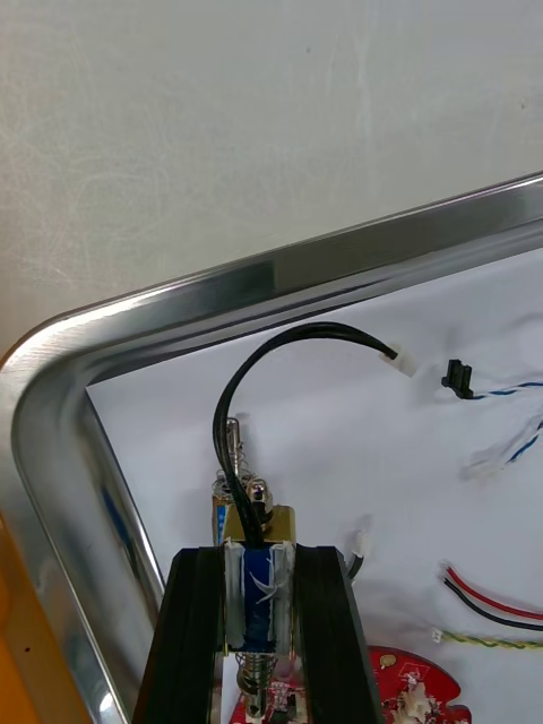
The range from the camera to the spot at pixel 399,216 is 11.8 cm.
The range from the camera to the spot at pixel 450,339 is 15.5 cm.
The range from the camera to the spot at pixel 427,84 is 14.3 cm.
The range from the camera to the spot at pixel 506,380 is 15.9 cm.
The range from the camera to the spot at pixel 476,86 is 14.5 cm.
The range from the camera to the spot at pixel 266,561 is 9.5 cm.
